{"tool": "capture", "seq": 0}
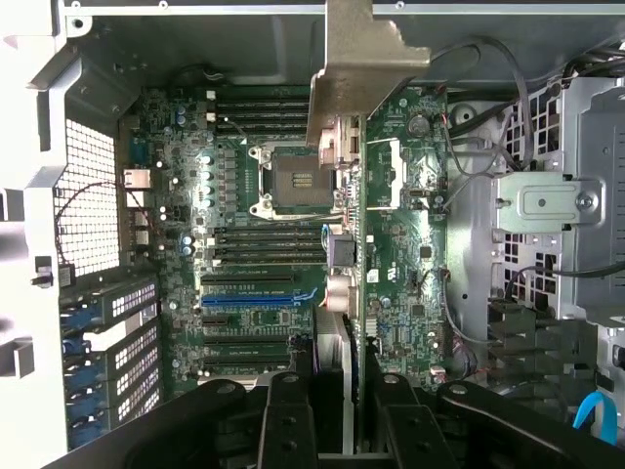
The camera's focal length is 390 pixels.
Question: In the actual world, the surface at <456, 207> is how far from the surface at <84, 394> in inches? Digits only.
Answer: 14.1

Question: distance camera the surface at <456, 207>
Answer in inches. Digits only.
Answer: 15.2

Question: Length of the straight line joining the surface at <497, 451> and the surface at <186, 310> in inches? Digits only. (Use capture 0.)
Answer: 13.2

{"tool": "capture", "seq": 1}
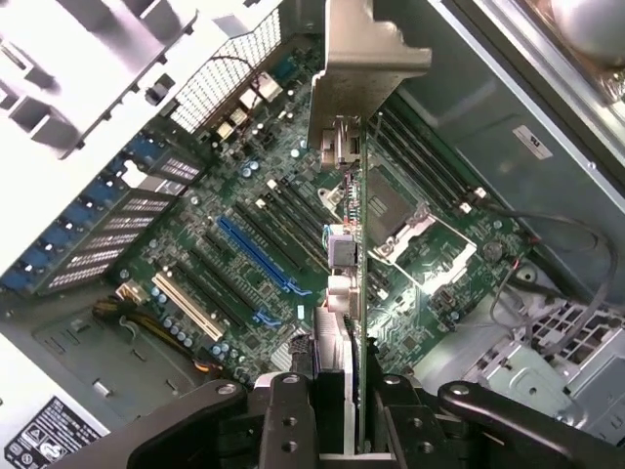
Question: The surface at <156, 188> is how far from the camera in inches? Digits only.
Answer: 12.1

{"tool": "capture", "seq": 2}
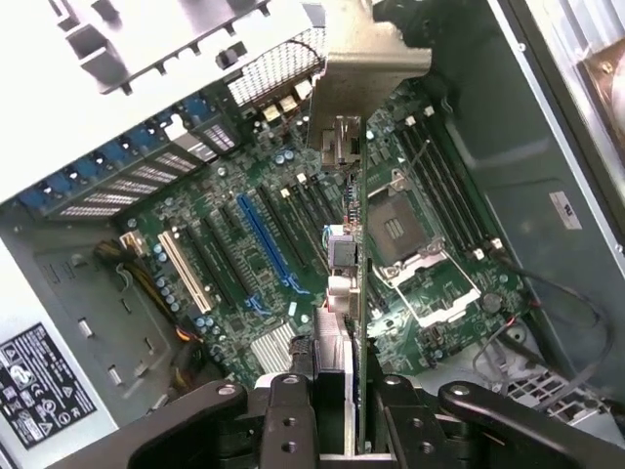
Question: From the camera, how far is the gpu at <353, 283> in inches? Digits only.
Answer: 5.3

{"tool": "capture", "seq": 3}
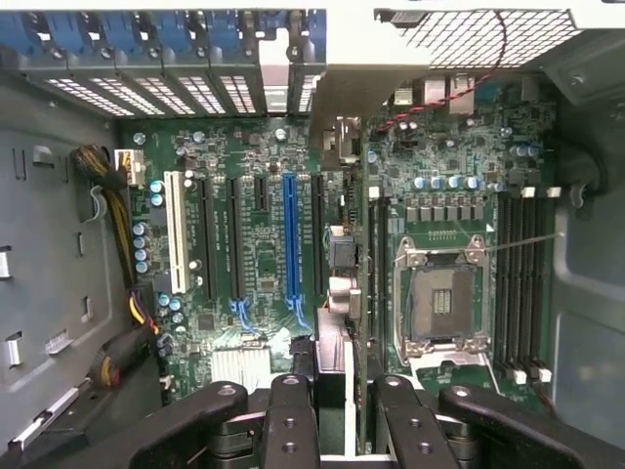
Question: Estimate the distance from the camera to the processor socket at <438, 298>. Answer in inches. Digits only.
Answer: 11.8

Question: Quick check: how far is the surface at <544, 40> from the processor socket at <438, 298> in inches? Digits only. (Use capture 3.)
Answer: 7.2

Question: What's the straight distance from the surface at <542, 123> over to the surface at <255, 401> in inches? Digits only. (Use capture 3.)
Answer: 11.8

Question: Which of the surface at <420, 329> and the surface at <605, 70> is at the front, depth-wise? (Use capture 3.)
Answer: surface at <605, 70>

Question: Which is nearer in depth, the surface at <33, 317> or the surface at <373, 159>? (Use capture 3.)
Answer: surface at <33, 317>

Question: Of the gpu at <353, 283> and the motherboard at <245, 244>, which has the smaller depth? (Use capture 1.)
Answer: gpu

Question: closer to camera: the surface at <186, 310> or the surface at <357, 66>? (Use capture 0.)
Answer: surface at <357, 66>

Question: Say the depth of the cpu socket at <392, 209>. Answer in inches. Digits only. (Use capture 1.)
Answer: 14.8

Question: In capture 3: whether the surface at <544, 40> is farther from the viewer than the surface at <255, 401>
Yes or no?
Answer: Yes

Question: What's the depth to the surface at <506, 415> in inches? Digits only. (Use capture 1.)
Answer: 3.5

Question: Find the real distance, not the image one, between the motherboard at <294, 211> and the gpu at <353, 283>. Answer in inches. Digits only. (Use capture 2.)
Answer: 9.6

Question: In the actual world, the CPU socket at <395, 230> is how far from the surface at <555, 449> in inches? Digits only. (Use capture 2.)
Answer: 12.1

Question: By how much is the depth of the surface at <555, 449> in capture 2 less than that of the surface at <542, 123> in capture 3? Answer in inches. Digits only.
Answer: 8.4

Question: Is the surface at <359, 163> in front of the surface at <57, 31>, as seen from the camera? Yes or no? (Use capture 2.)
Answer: Yes

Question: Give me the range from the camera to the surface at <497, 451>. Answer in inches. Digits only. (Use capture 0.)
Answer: 3.5

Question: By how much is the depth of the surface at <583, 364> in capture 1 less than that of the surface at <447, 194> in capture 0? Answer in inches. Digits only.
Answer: 2.4

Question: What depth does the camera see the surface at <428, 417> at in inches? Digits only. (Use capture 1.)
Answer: 3.4

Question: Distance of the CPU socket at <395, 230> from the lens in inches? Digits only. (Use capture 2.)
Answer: 14.9

